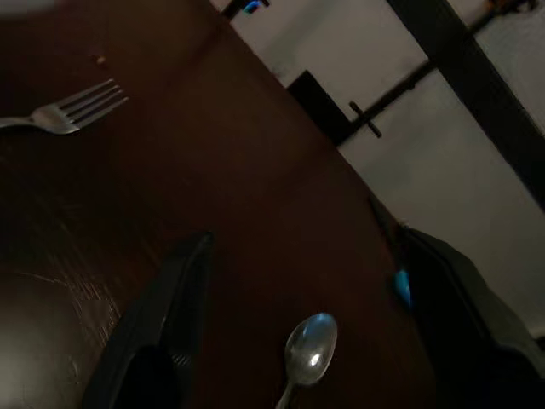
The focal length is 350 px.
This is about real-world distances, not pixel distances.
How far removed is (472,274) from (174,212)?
209 millimetres

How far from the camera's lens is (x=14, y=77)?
218 millimetres

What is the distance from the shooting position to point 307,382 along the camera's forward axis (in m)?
0.236

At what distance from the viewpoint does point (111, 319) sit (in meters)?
0.179

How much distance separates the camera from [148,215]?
235 millimetres

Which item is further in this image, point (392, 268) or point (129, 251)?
point (392, 268)

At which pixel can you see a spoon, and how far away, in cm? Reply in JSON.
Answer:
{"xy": [306, 345], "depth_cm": 24.7}

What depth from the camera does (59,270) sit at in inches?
6.84

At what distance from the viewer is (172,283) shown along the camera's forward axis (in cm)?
7.7

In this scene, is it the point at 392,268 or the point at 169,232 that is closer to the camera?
the point at 169,232

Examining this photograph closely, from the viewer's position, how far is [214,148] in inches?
13.57

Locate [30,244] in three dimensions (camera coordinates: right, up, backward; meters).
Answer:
(-0.120, -0.022, -0.171)

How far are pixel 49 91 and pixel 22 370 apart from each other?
0.582 ft

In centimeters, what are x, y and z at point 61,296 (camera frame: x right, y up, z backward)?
(-10.3, -4.7, -16.8)

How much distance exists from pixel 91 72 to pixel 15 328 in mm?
206

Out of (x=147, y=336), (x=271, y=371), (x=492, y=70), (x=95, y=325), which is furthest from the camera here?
(x=492, y=70)

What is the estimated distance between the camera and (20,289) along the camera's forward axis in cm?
15.7

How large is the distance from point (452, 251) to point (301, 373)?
7.21 inches
